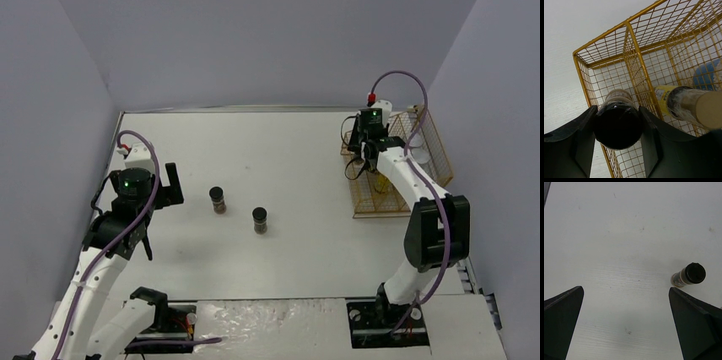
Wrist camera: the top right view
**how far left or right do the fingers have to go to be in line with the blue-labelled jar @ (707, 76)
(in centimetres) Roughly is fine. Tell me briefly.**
For the blue-labelled jar @ (707, 76): 11 cm right.

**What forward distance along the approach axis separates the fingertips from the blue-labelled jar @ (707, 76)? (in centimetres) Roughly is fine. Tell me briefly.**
Approx. 4 cm.

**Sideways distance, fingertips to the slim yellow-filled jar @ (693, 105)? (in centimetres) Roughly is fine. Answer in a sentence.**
It comes to 6 cm right.

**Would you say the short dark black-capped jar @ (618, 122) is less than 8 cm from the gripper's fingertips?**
Yes.

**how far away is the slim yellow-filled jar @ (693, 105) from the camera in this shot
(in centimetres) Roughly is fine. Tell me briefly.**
11 cm from the camera.

